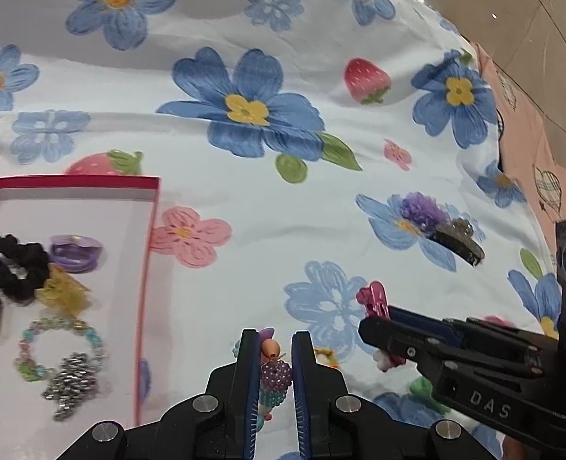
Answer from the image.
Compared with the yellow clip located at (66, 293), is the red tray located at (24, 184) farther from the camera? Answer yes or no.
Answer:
yes
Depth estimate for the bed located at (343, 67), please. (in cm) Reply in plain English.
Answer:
The bed located at (343, 67) has a depth from the camera of 61.1 centimetres.
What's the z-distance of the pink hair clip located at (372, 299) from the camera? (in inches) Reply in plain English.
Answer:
The distance from the camera to the pink hair clip located at (372, 299) is 8.1 inches.
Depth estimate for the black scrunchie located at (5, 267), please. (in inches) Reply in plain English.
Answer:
The range from the camera to the black scrunchie located at (5, 267) is 7.8 inches.
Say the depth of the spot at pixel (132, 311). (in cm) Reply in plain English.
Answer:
From where the picture was taken, the spot at pixel (132, 311) is about 22.9 centimetres away.
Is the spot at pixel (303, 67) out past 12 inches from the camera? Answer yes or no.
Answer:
yes
